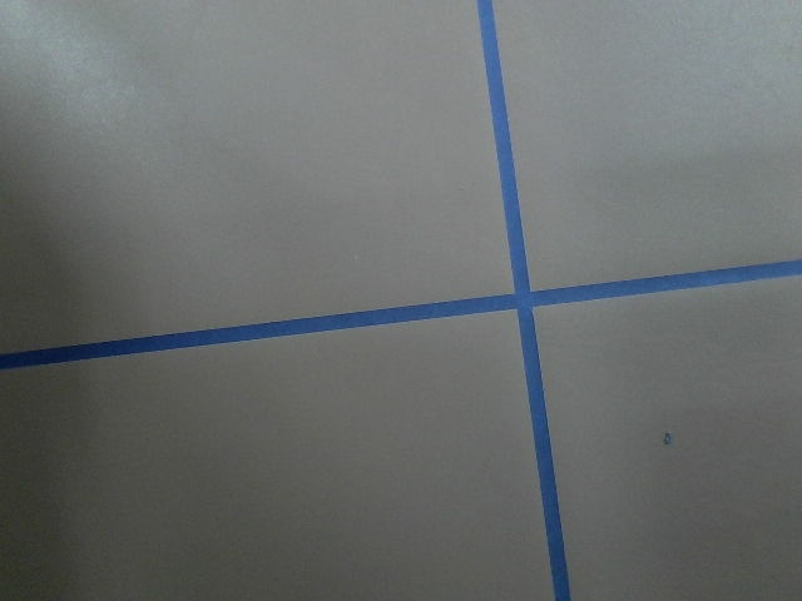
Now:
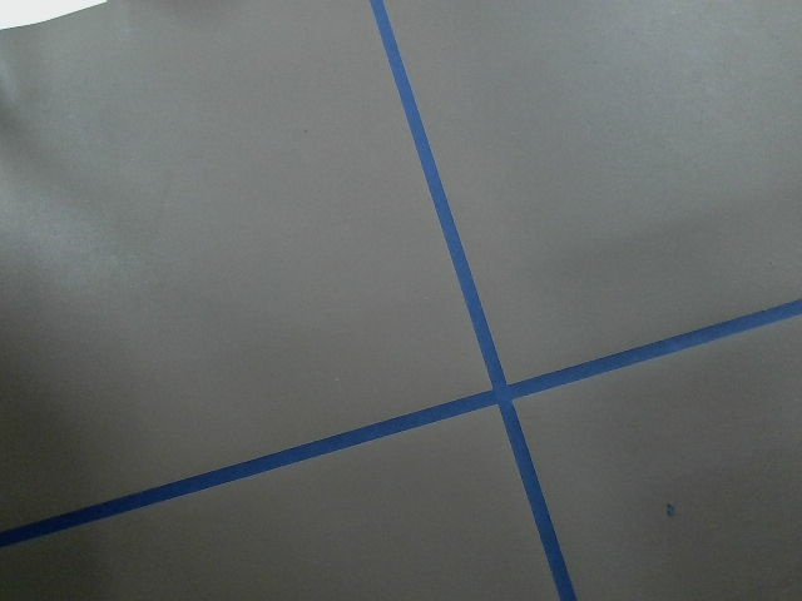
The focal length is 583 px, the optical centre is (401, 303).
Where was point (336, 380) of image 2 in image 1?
[355, 257]
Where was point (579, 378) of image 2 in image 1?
[605, 296]
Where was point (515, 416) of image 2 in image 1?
[532, 323]
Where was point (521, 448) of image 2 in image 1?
[533, 356]
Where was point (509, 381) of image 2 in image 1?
[533, 287]
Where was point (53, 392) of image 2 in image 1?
[56, 222]
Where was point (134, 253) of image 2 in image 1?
[156, 86]
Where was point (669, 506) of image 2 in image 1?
[668, 435]
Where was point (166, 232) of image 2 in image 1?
[192, 68]
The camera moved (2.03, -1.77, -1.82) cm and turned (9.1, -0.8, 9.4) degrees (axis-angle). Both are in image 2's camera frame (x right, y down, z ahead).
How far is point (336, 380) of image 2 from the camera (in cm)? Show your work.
In image 1: (355, 257)
Lens distortion: small
Corrected for the turn = (355, 257) rotated by (-9.1, 0.8, -9.4) degrees = (364, 357)
Parallax in x = 364 - 336 = 28 px
Pixels from centre = 364 - 401 = -37 px
Depth = (focal length * move right - pixels from centre * move ahead) / parallax = (583 * 2.03 - (-37) * (-1.82)) / 28 = (1183.49 - 67.34) / 28 = 1116.15 / 28 = 39.9 cm
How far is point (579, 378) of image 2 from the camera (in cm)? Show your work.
In image 1: (605, 296)
Lens distortion: small
Corrected for the turn = (605, 296) rotated by (-9.1, 0.8, -9.4) degrees = (619, 354)
Parallax in x = 619 - 579 = 40 px
Pixels from centre = 619 - 401 = 218 px
Depth = (focal length * move right - pixels from centre * move ahead) / parallax = (583 * 2.03 - 218 * (-1.82)) / 40 = (1183.49 - (-396.76)) / 40 = 1580.25 / 40 = 39.5 cm
